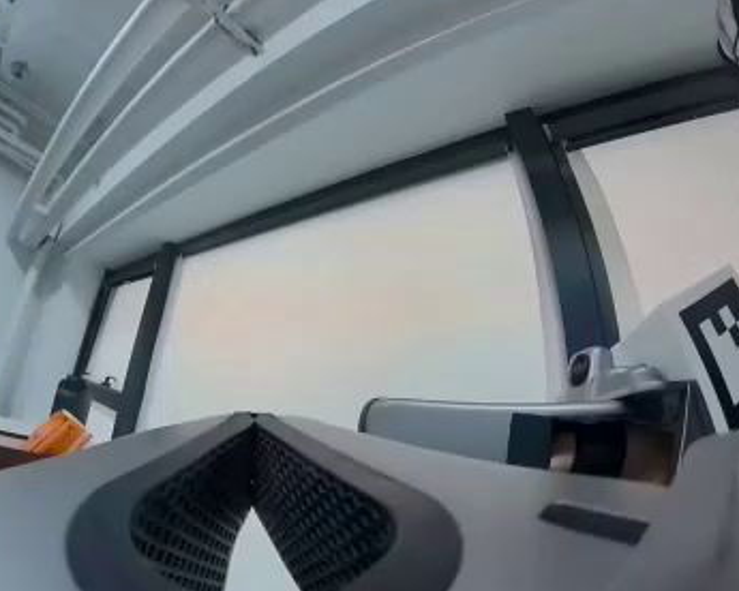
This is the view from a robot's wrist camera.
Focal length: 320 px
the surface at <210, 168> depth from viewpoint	1025 millimetres
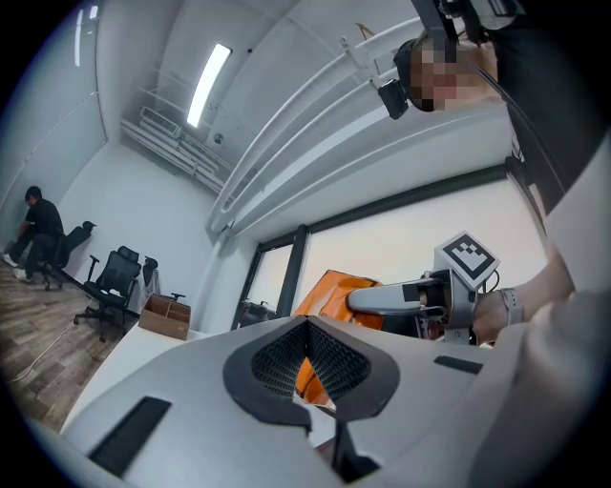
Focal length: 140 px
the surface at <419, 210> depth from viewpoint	755 millimetres
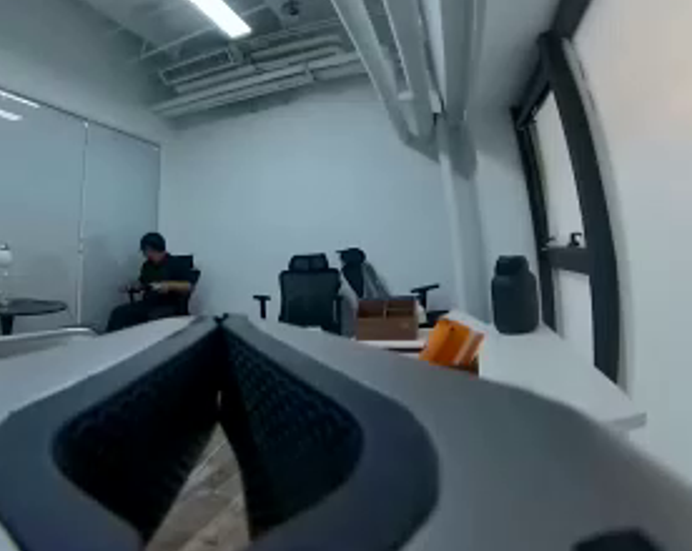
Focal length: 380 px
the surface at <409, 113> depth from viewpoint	3049 millimetres
